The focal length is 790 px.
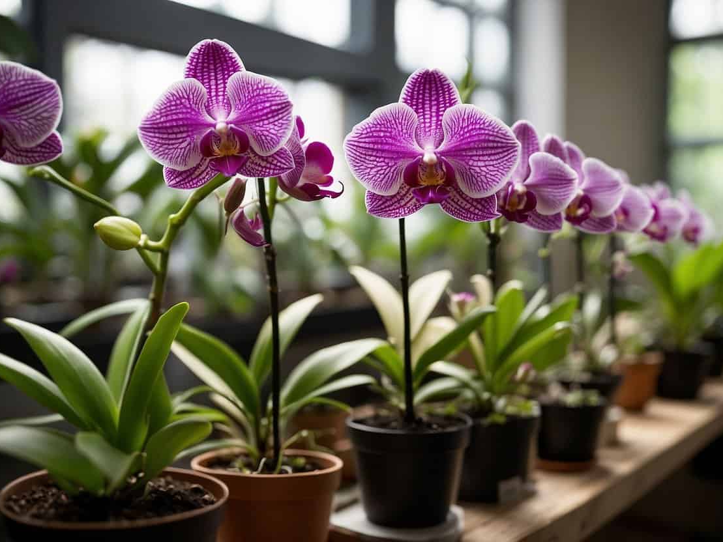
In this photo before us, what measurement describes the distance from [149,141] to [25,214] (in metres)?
1.42

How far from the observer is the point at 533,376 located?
1164mm

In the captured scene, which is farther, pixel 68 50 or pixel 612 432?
pixel 68 50

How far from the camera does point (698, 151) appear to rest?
166 inches

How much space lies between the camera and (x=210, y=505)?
2.48 feet

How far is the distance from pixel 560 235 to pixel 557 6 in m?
3.09

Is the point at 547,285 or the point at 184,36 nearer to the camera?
the point at 547,285

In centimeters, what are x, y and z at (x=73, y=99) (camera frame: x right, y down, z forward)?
(-82, -48, 222)

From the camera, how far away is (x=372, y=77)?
9.93ft

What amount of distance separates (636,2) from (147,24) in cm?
298

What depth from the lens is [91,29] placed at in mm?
2035

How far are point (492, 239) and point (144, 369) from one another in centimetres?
49

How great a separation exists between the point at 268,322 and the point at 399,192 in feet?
1.10

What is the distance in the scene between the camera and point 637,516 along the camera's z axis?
96.3 inches

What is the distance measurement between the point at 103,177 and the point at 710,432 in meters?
1.54

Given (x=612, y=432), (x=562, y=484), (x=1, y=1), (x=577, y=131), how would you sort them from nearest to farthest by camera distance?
(x=562, y=484) → (x=612, y=432) → (x=1, y=1) → (x=577, y=131)

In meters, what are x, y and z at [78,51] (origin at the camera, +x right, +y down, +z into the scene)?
(-0.81, -0.63, 2.24)

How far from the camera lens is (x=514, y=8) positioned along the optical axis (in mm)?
4100

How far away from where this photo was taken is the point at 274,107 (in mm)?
725

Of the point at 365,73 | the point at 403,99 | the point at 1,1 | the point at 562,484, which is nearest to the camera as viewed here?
the point at 403,99

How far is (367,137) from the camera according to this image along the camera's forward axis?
792 millimetres

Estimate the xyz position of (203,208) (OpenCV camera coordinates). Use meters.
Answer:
(-0.45, -0.18, 2.22)
